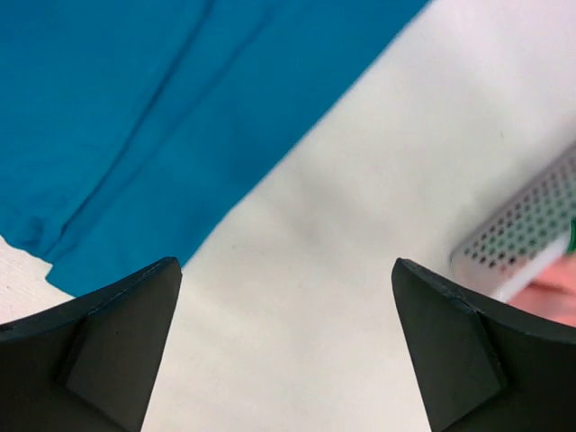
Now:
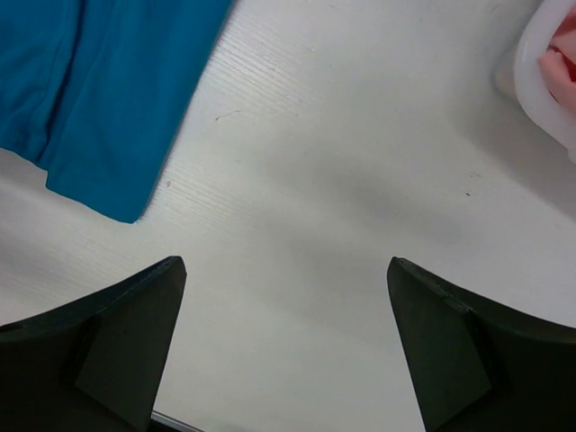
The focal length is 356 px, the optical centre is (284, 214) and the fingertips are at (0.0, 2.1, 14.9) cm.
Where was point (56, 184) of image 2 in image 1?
[58, 278]
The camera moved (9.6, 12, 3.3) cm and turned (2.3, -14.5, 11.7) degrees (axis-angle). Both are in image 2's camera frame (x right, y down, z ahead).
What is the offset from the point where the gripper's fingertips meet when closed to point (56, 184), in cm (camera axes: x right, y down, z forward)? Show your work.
Same point in image 1: (58, 278)
Lens distortion: small
Without the rotation = (58, 278) rotated by (-2.3, 14.5, -11.7) degrees = (183, 317)
Disparity in y = 317 - 184 = 133 px
Pixels from centre = 317 - 214 = 103 px
Depth = (focal length * move down - pixels from centre * move ahead) / disparity = (356 * 12 - 103 * 3.3) / 133 = (4272 - 339.9) / 133 = 3932.1 / 133 = 29.6 cm
Right of the camera ~ -19.3 cm
Down from the camera ~ -2.6 cm
From the fingertips = (right, down, depth) - fingertips = (-19.3, -2.6, 29.6) - (0.0, 2.1, 14.9) = (-19.3, -4.7, 14.7) cm
Between the fingers? no
